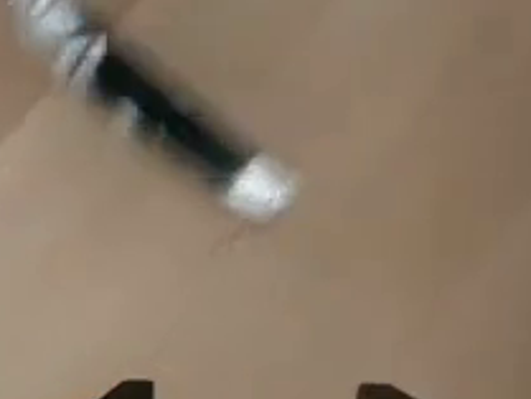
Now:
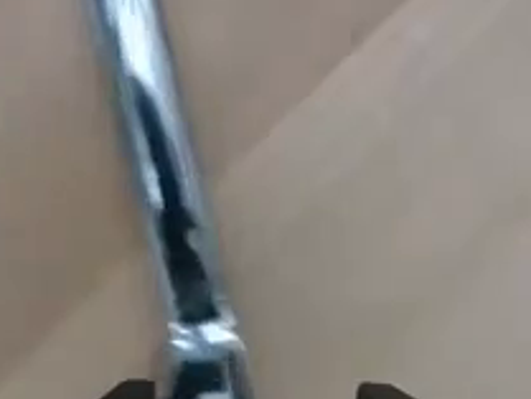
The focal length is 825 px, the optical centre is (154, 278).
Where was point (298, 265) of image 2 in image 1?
[23, 223]
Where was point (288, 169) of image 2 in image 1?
[11, 171]
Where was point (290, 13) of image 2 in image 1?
[3, 92]
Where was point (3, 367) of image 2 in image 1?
out of view
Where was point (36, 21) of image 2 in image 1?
out of view
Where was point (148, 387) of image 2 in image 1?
on the gripper
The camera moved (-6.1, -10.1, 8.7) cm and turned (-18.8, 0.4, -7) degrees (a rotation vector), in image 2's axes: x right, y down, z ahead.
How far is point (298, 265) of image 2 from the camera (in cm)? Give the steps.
Same point in image 1: (23, 223)
Lens distortion: small
With the camera's turn undone = (23, 223) rotated by (18.8, -0.4, 7) degrees = (32, -83)
Parallax in y = -83 − 265 = -348 px
Pixels from centre = -83 − 278 = -361 px
Depth = (focal length × move down − pixels from centre × move ahead) / parallax = (825 × (-10.1) − (-361) × 8.7) / (-348) = (-8332.5 − (-3140.7)) / (-348) = -5191.8 / (-348) = 14.9 cm
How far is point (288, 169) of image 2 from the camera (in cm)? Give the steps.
Same point in image 1: (11, 171)
Lens distortion: small
With the camera's turn undone = (11, 171) rotated by (18.8, -0.4, 7) degrees = (23, -147)
Parallax in y = -147 − 169 = -316 px
Pixels from centre = -147 − 278 = -425 px
Depth = (focal length × move down − pixels from centre × move ahead) / parallax = (825 × (-10.1) − (-425) × 8.7) / (-316) = (-8332.5 − (-3697.5)) / (-316) = -4635 / (-316) = 14.7 cm
